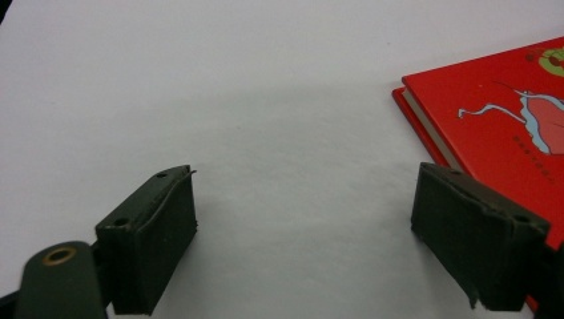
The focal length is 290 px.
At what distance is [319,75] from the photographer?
136mm

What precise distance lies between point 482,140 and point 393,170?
0.106 ft

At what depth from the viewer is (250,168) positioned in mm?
113

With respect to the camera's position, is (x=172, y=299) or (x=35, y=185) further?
(x=35, y=185)

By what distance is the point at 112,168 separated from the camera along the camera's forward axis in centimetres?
11.5

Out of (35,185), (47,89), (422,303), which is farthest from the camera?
(47,89)

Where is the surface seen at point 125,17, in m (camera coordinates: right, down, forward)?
(-0.087, -0.079, 0.160)

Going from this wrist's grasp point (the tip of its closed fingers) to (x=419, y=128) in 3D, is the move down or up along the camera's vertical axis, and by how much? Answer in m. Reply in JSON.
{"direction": "up", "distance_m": 0.020}

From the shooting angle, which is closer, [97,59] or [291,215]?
[291,215]

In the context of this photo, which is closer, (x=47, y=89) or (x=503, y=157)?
(x=503, y=157)

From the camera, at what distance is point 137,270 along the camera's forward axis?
0.060 m

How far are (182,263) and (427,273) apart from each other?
8.1cm

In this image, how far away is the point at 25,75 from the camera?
0.140 metres

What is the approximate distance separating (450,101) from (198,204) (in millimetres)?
104

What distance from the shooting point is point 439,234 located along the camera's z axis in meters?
0.077

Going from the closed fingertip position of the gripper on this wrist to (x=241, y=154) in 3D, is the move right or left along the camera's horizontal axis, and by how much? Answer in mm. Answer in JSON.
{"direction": "left", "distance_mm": 26}

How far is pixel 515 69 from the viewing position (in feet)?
0.392

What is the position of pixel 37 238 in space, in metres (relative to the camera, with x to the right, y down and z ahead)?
(-0.087, 0.028, 0.102)

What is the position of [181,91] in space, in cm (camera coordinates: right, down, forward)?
(-4.6, -3.2, 13.3)

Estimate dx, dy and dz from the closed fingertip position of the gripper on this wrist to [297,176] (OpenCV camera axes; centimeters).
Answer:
(-0.4, -0.1, -0.2)

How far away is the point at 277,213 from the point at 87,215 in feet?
0.229

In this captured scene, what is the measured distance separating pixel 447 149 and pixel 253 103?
0.080m

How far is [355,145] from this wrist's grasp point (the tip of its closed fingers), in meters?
0.025

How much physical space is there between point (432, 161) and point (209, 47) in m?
0.117

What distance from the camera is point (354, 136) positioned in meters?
0.119

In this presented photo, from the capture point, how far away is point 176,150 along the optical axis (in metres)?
0.118

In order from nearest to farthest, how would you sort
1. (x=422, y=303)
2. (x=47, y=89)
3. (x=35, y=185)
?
(x=422, y=303), (x=35, y=185), (x=47, y=89)
